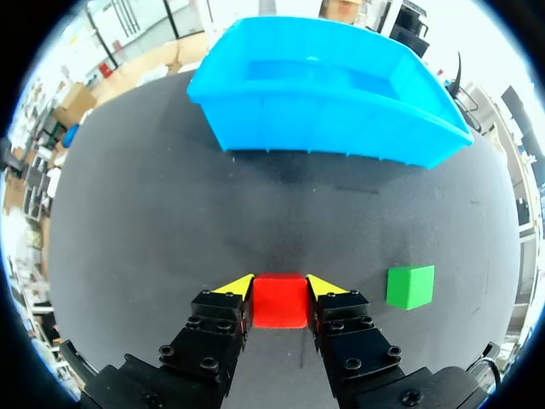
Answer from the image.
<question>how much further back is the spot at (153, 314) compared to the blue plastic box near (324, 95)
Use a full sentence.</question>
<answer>The camera's distance to the spot at (153, 314) is greater than its distance to the blue plastic box near (324, 95) by 2.5 cm.</answer>
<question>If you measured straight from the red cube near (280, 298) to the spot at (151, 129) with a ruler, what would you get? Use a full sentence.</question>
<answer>The distance of the red cube near (280, 298) from the spot at (151, 129) is about 21.4 cm.</answer>
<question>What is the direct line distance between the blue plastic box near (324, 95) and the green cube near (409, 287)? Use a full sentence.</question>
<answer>The distance from the blue plastic box near (324, 95) to the green cube near (409, 287) is 13.4 cm.</answer>
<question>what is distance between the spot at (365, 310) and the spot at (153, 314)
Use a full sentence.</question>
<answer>The 3D distance between the spot at (365, 310) and the spot at (153, 314) comes to 16.0 cm.</answer>
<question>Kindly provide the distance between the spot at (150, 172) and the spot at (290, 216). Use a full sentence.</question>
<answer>A string stretched from the spot at (150, 172) to the spot at (290, 216) would measure 13.9 cm.</answer>
